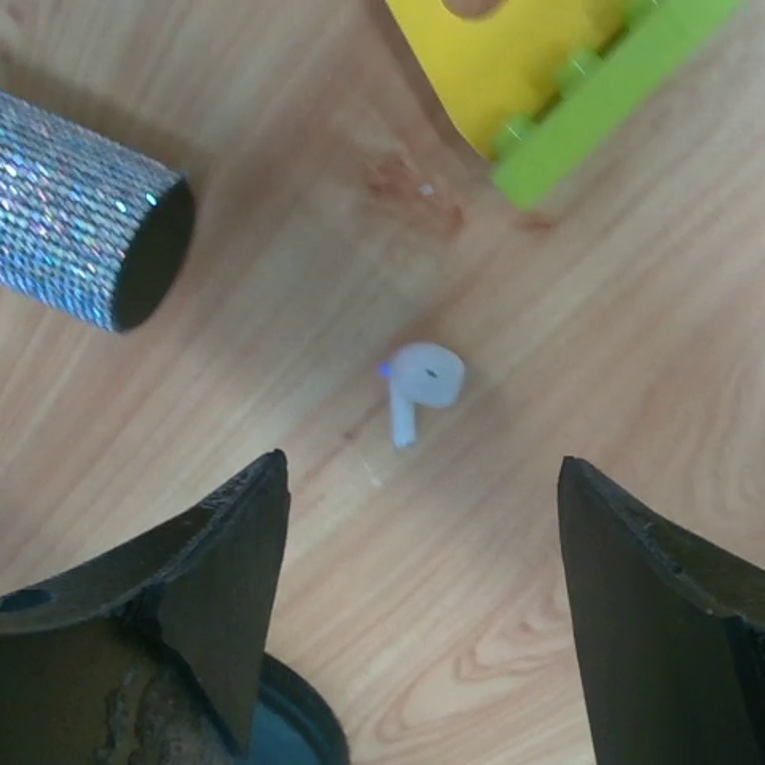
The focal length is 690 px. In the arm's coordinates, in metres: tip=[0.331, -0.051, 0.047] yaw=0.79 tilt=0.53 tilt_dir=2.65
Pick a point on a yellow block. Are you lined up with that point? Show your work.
Yellow block: pixel (491, 56)
Going straight down, the gripper lands at: (449, 402)
Offset right in the image: about 0.009 m
Offset up in the image: about 0.082 m
Image right, in the arm's axes = (cos(yaw), sin(yaw)) = (cos(0.79), sin(0.79)) = (0.704, 0.710)
Image up, in the arm's axes = (-sin(yaw), cos(yaw)) = (-0.710, 0.704)
Move = offset right * image right + offset up * image up = 0.009 * (0.704, 0.710) + 0.082 * (-0.710, 0.704) = (-0.052, 0.064) m
Goal = tip + move = (0.331, -0.051) + (-0.052, 0.064) = (0.279, 0.013) m
Distance to move = sqrt((-0.052)^2 + 0.064^2) = 0.082 m
Lined up (within 0.02 m)? 0.082 >= 0.02, so no
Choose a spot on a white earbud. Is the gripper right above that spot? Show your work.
White earbud: pixel (426, 370)
Going straight down, the gripper lands at: (449, 402)
Offset right in the image: about -0.006 m
Offset up in the image: about 0.011 m
Image right, in the arm's axes = (cos(yaw), sin(yaw)) = (cos(0.79), sin(0.79)) = (0.704, 0.710)
Image up, in the arm's axes = (-sin(yaw), cos(yaw)) = (-0.710, 0.704)
Move = offset right * image right + offset up * image up = -0.006 * (0.704, 0.710) + 0.011 * (-0.710, 0.704) = (-0.012, 0.003) m
Goal = tip + move = (0.331, -0.051) + (-0.012, 0.003) = (0.319, -0.048) m
Distance to move = sqrt((-0.012)^2 + 0.003^2) = 0.012 m
Lined up (within 0.02 m)? 0.012 < 0.02, so yes
